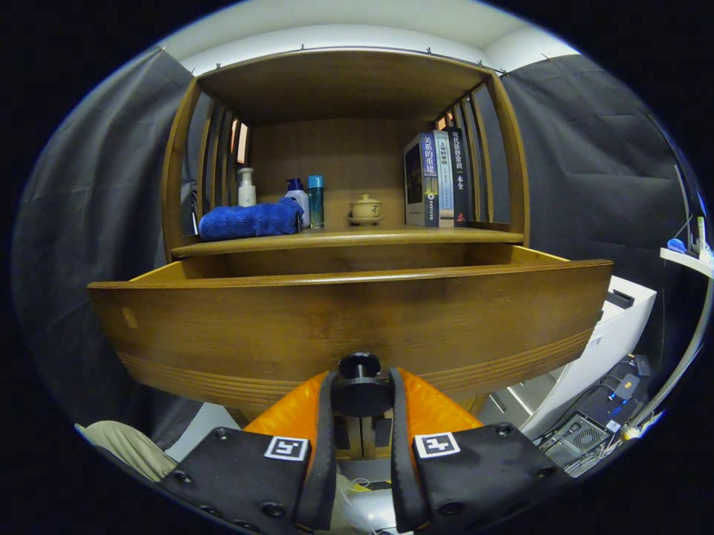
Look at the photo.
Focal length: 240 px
the spot at [519, 221] depth value: 32 cm
Euclidean the spot at [178, 156]–the spot at [520, 345]: 54 cm
the spot at [178, 156] depth value: 28 cm
real distance the spot at [275, 335] to the spot at [390, 359]: 8 cm
